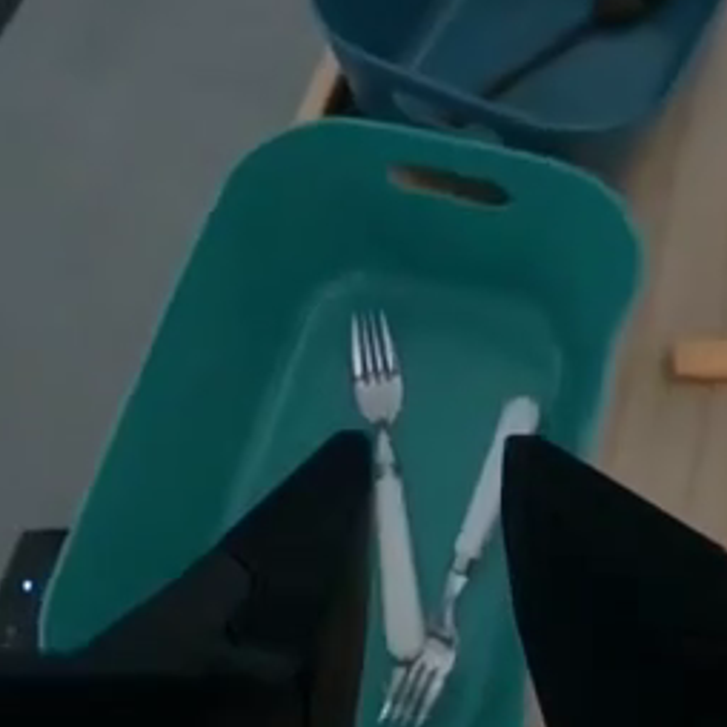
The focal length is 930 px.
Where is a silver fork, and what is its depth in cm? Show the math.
Location: (373, 344)
Opposite edges: (372, 312), (401, 666)
Size in the image = sqrt((401 - 372)^2 + (666 - 312)^2) = 355 px
Physical size: about 18.0 cm
Depth = focal length * physical size / size in the image = 930 * 18.0 / 355 = 47.2 cm
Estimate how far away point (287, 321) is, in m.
0.492
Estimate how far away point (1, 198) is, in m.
1.601
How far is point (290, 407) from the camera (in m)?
0.486
